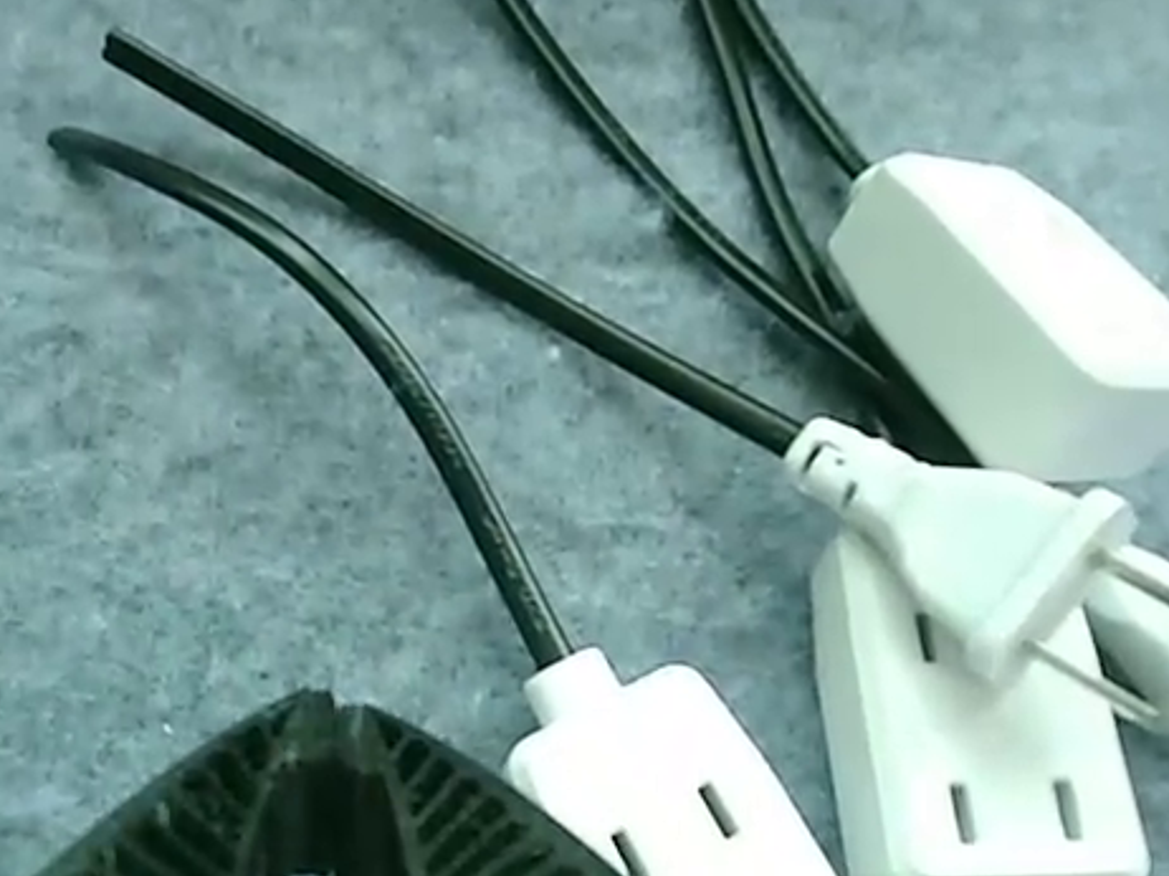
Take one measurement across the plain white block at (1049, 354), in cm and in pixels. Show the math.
Actual span ≈ 5.6 cm
Endpoints: (862, 178), (1157, 455)
Span in pixels = √((1157 - 862)² + (455 - 178)²) = 405 px
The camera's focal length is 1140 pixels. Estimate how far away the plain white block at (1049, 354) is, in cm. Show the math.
Distance from the camera = focal length × actual span / span in pixels = 1140 × 5.6 / 405 = 15.8 cm
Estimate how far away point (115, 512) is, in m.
0.173
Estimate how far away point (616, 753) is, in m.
0.141
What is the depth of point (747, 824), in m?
0.137
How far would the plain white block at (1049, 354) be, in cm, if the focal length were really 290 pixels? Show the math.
Distance from the camera = focal length × actual span / span in pixels = 290 × 5.6 / 405 = 4.0 cm
